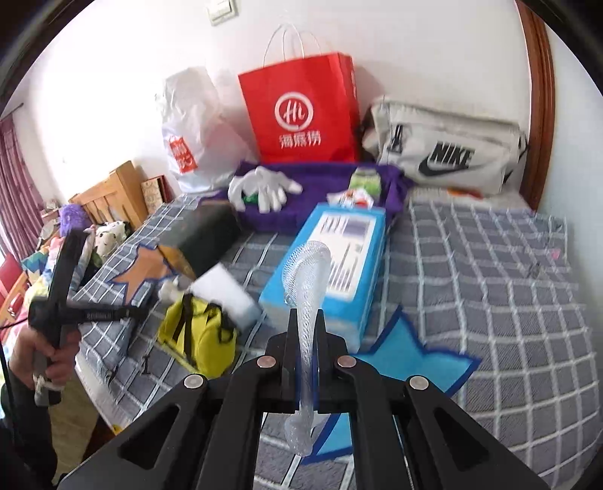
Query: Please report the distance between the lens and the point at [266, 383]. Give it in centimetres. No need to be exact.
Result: 7
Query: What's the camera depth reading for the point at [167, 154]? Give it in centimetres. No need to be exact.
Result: 51
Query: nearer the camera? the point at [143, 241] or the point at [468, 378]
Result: point at [468, 378]
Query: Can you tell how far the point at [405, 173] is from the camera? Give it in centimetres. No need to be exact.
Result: 41
